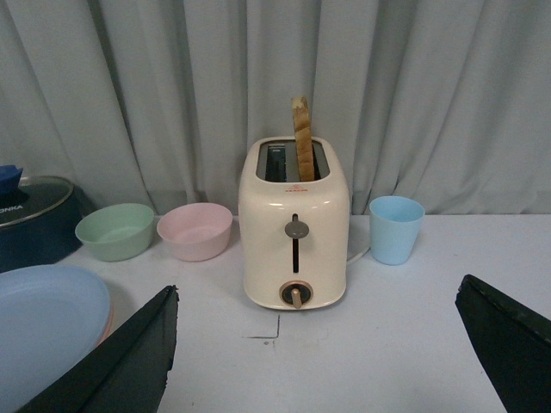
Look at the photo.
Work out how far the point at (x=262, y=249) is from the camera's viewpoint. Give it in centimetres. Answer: ~38.4 centimetres
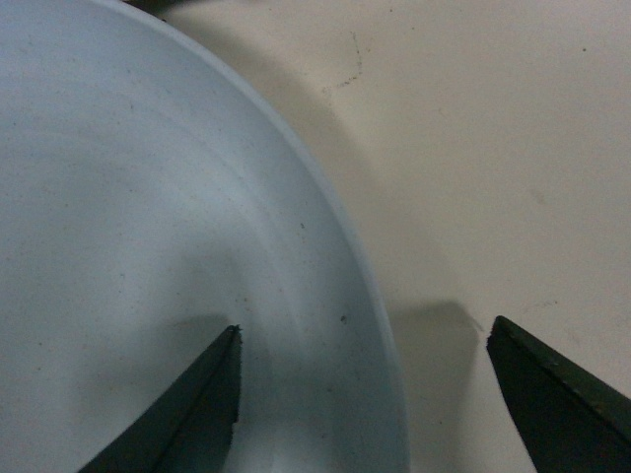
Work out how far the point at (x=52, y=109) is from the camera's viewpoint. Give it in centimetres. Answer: ~12.1 centimetres
